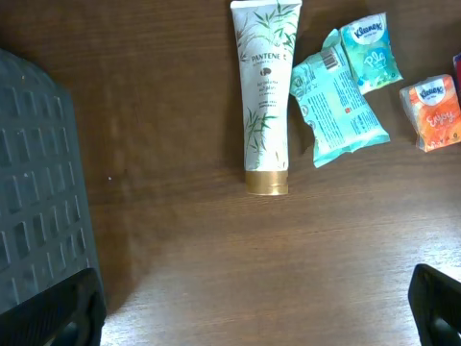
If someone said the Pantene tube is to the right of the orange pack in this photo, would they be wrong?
yes
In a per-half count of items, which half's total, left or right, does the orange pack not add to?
left
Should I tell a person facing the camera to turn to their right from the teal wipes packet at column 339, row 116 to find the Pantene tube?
yes
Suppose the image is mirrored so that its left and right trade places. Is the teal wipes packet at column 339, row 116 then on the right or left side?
left
